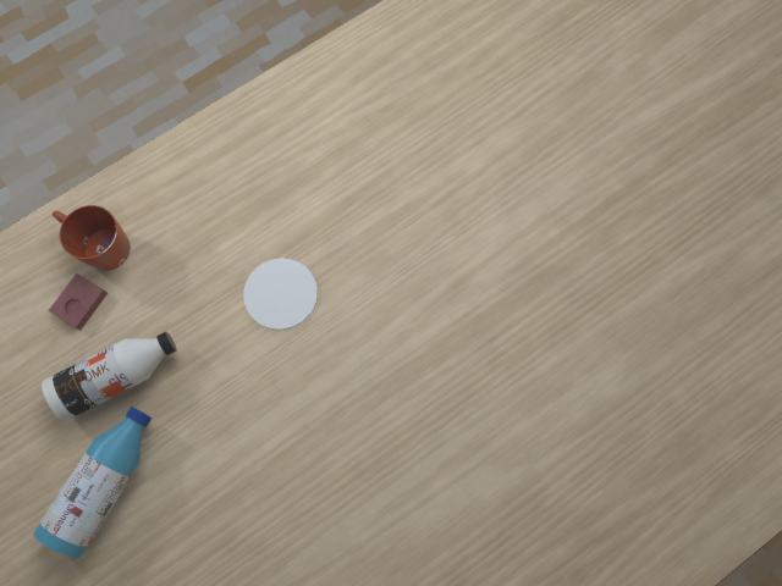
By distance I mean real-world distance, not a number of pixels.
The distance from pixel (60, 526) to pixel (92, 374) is 7.3 inches.
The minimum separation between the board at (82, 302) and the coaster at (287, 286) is 7.5 inches.
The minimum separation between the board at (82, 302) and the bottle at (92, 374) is 2.2 inches.
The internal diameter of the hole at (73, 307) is 0.9 inches.
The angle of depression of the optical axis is 74 degrees.
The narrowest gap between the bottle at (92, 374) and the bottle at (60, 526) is 1.0 inches.
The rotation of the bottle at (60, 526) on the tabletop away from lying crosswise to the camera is 61 degrees.
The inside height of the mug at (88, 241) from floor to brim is 2.6 inches.
